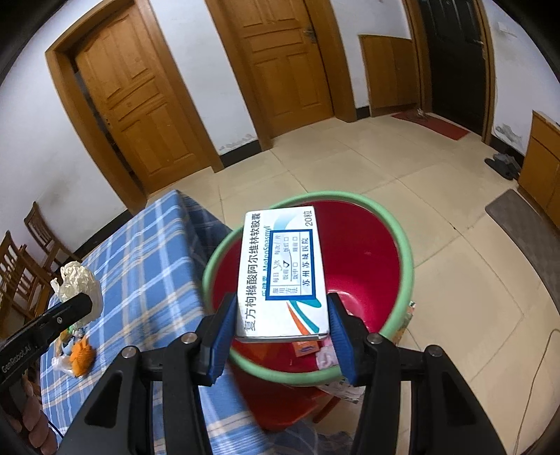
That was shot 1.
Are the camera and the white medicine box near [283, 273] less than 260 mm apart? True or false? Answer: True.
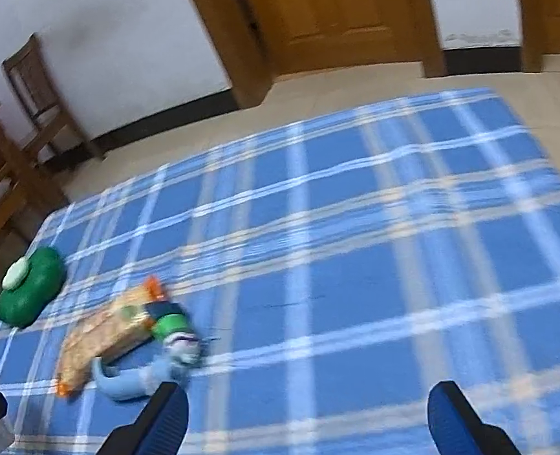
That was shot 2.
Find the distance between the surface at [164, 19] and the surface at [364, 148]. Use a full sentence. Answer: The surface at [364, 148] lies at a distance from the surface at [164, 19] of about 1721 mm.
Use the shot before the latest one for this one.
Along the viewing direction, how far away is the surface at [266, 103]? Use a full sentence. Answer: The surface at [266, 103] appears at a camera distance of 1612 mm.
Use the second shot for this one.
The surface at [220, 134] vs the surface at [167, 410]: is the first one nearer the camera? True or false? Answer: False.
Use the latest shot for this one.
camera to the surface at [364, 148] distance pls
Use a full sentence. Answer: In camera coordinates, the surface at [364, 148] has a depth of 314 mm.
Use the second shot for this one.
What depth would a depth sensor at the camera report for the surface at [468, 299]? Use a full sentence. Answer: The estimated depth of the surface at [468, 299] from the camera is 183 mm.
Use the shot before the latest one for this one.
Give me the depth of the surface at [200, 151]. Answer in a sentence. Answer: The camera's distance to the surface at [200, 151] comes out to 1712 mm.
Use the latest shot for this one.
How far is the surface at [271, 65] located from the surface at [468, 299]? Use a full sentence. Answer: The 3D distance between the surface at [271, 65] and the surface at [468, 299] comes to 2095 mm.
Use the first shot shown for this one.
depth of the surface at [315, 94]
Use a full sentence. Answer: The z-distance from the camera to the surface at [315, 94] is 1700 mm.
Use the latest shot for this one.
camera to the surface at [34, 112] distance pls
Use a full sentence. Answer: The distance between the lens and the surface at [34, 112] is 2083 mm.
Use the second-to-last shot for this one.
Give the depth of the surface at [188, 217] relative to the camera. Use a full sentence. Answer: Measured from the camera, the surface at [188, 217] is 389 mm away.
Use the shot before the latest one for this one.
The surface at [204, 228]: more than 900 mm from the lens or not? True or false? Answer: False.
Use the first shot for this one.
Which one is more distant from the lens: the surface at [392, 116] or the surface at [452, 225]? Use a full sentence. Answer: When the surface at [392, 116] and the surface at [452, 225] are compared by camera distance, the farther is the surface at [392, 116].
